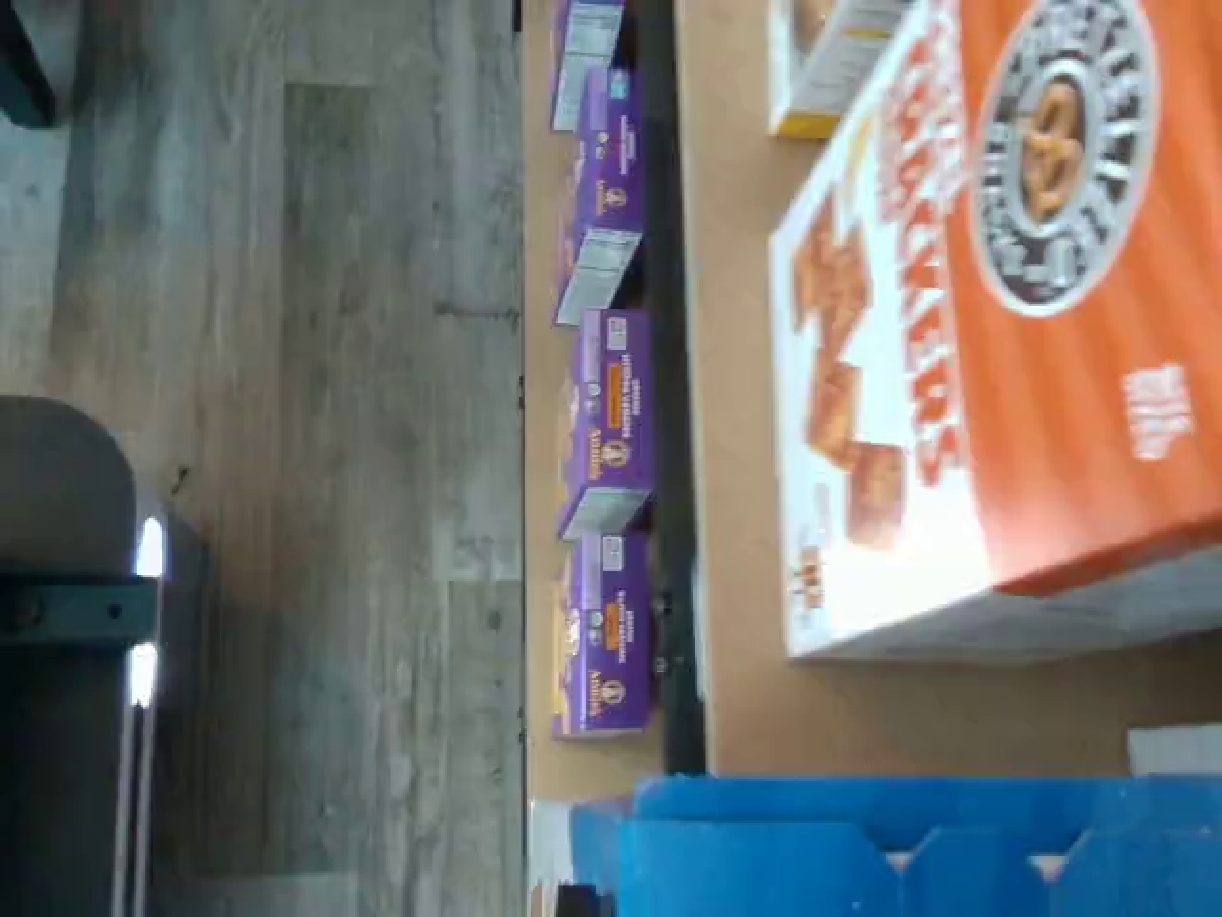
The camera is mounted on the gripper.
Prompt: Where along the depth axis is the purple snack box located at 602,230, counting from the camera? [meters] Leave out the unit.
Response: 0.888

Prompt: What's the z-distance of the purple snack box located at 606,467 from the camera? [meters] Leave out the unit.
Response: 0.830

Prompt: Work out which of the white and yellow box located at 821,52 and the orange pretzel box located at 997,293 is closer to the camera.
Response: orange pretzel box

